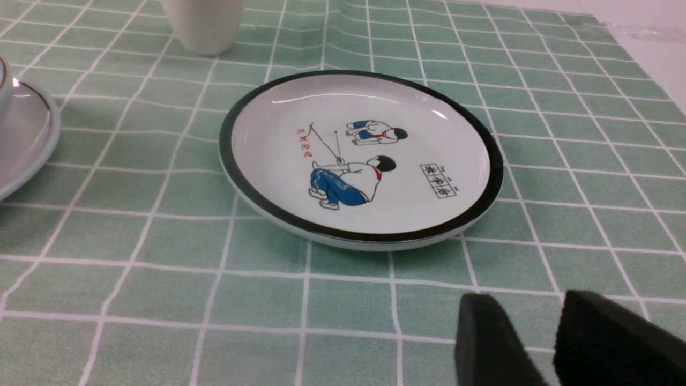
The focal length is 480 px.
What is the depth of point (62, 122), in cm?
35.2
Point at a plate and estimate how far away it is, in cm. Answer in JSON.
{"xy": [363, 161], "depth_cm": 35.0}
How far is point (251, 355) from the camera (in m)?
0.24
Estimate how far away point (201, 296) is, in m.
0.26
